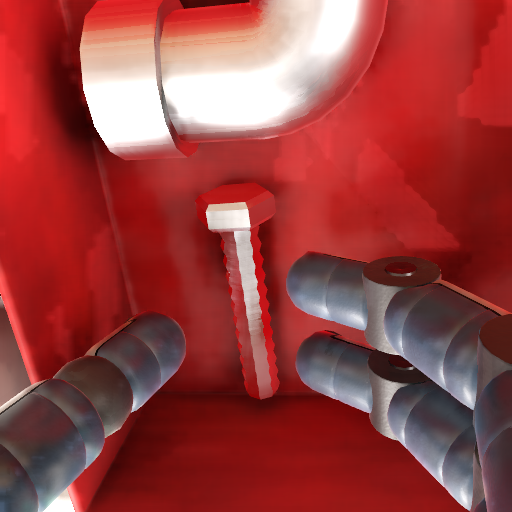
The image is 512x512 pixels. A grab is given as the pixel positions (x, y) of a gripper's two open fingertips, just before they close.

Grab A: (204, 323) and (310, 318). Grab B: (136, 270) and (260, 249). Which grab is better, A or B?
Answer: A

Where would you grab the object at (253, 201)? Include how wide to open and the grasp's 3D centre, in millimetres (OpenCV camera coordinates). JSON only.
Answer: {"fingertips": [[196, 293], [310, 293]], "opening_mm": 36, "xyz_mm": [-1, 12, 148]}

